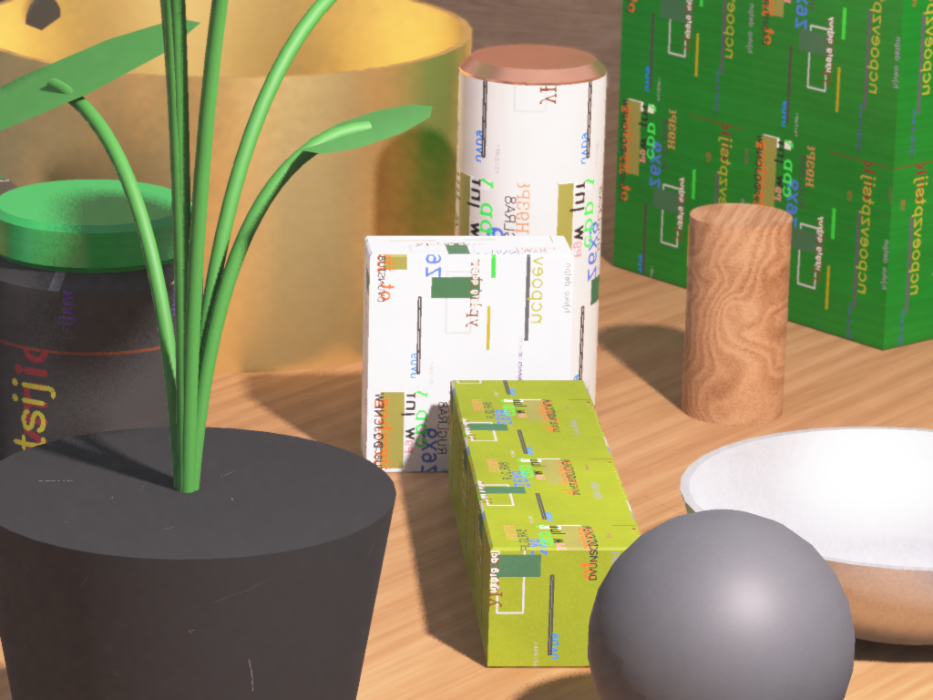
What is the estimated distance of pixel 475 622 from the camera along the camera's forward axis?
114.7cm

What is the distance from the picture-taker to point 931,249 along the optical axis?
1458mm

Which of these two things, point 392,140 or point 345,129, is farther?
point 392,140

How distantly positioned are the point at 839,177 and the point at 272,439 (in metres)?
0.508

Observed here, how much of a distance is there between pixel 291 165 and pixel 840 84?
0.543m

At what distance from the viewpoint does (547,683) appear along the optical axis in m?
1.099

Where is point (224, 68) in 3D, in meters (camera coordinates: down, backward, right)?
(-0.119, -1.565, -0.103)

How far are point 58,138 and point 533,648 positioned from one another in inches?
14.70

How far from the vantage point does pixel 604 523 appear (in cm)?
112.3

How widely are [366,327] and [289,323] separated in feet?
0.403

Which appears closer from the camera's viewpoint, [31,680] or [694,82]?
[31,680]

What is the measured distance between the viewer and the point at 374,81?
1391 mm

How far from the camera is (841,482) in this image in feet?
3.997

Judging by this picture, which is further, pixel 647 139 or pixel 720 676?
pixel 647 139

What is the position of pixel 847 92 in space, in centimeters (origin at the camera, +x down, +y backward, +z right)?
(-10.1, -144.5, 14.9)

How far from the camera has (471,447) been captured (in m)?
1.194

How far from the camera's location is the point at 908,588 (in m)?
1.093
